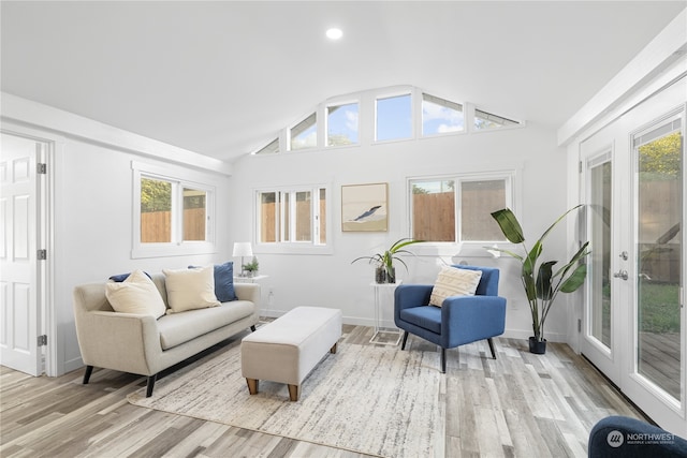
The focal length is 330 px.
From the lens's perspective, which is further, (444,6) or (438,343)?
(438,343)

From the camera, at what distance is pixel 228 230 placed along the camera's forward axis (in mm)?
5168

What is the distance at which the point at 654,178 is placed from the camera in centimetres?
215

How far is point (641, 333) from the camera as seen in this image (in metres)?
2.29

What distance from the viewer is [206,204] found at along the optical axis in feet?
16.0

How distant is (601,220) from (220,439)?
349 centimetres

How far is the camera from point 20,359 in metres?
2.98

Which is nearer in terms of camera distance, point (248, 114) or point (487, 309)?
point (487, 309)

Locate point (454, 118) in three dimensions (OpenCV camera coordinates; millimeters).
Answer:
(1395, -1388, 4086)

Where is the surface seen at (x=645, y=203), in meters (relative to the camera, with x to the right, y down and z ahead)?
(2.08, -0.18, 2.24)

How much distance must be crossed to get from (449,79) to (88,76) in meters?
3.29

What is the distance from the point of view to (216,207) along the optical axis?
4.93m

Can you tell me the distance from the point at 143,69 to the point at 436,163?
3194 millimetres

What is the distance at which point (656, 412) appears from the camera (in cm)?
205

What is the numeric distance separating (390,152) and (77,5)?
3.24 meters

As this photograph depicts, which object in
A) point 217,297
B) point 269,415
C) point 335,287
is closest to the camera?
point 269,415

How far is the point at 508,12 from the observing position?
84.8 inches

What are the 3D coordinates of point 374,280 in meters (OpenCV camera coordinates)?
(0.41, 0.68, 4.31)

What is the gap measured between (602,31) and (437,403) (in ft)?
8.86

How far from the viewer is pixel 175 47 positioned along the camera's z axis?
8.46 feet

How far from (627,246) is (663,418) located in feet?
3.68

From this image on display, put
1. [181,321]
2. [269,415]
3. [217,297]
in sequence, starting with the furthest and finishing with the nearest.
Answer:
[217,297], [181,321], [269,415]

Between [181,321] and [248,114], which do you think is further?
[248,114]
